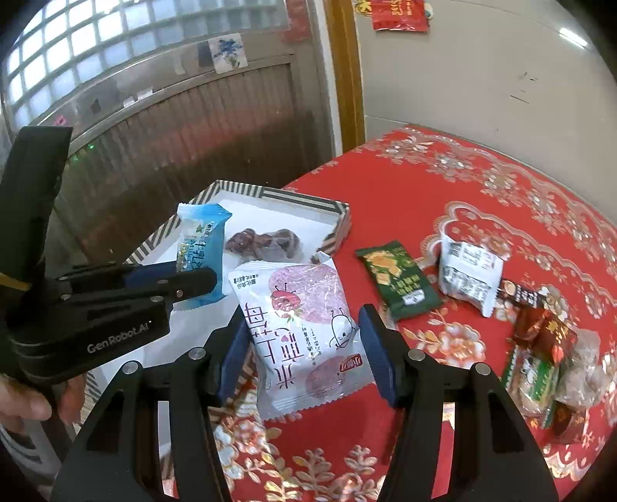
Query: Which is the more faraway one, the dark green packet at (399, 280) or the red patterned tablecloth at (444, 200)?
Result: red patterned tablecloth
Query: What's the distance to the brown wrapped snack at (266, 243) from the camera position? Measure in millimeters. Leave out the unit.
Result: 218
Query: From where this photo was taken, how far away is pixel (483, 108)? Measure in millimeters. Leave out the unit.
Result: 377
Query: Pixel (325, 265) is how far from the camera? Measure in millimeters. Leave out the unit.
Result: 121
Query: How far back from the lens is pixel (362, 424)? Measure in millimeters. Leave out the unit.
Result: 137
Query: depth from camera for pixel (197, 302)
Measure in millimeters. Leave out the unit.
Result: 170
